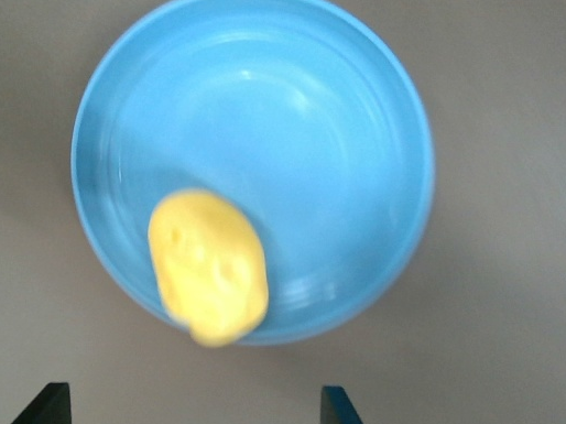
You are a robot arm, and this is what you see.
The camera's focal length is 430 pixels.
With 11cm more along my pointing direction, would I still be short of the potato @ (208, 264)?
No.
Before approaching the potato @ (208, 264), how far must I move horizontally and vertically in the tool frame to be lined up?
Right by 0.1cm and up by 3.9cm.
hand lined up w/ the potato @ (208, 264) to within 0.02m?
No.
